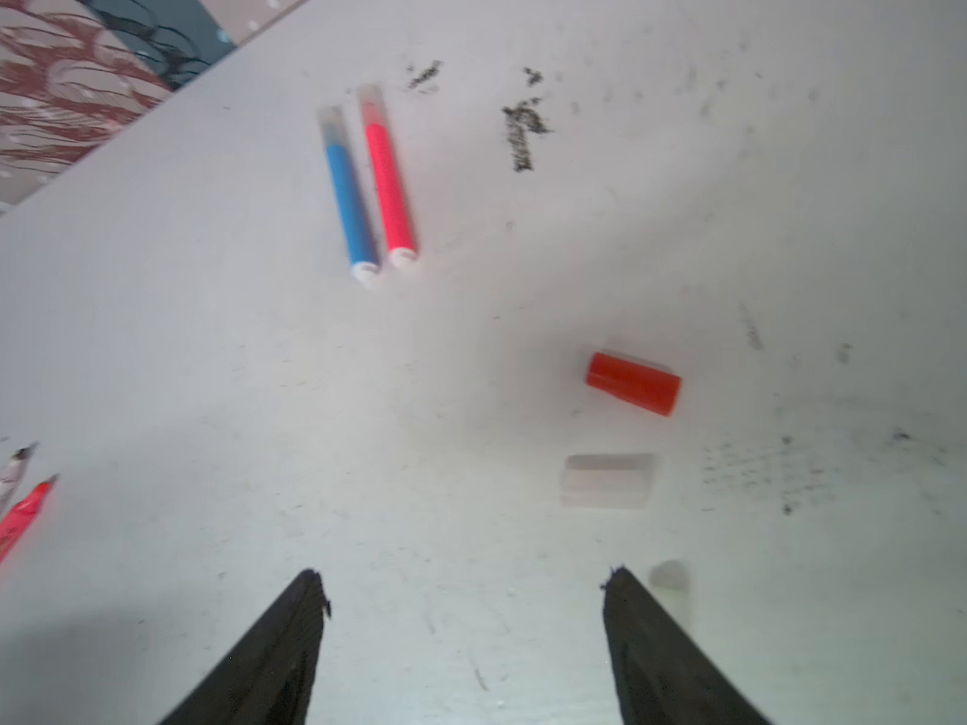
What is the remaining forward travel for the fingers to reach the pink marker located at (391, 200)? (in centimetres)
20.3

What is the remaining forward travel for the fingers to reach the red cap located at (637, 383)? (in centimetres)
9.2

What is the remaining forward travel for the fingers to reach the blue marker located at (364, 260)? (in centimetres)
18.5

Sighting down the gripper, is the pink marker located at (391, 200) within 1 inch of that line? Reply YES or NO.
NO

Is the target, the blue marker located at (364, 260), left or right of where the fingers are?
left

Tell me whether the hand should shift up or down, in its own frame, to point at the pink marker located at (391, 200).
up

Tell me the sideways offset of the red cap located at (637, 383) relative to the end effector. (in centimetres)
right: 7.8

